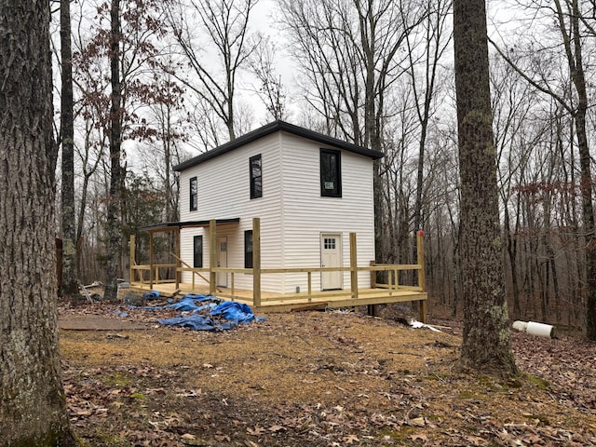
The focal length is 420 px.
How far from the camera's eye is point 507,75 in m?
24.0

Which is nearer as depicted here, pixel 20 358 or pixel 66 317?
pixel 20 358

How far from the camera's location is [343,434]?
378 centimetres

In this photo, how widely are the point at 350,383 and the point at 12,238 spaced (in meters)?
4.03

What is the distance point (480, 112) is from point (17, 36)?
5079 mm

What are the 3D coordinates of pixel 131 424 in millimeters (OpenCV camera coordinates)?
(-1359, 1641, 3451)

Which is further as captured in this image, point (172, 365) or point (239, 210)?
point (239, 210)

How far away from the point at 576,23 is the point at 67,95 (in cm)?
1457

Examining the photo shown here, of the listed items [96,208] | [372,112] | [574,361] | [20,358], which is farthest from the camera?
[96,208]

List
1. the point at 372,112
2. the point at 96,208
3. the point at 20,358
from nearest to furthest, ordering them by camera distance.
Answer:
1. the point at 20,358
2. the point at 372,112
3. the point at 96,208

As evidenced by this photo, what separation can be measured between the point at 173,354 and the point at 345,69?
67.1 ft

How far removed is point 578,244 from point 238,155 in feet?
41.1

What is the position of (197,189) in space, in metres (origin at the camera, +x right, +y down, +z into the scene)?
(-4.39, -1.49, 18.50)

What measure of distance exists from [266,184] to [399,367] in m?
9.11

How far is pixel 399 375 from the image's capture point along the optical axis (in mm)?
5684

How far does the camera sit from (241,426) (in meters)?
3.79

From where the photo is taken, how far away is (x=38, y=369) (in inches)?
105

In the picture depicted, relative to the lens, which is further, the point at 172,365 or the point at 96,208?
the point at 96,208

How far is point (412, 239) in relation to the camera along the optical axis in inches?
1446

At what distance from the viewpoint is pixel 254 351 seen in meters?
6.59

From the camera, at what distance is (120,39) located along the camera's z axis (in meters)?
12.6

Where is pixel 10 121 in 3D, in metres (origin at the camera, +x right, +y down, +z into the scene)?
(-1.80, -0.64, 2.64)

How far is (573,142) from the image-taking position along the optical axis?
21453mm
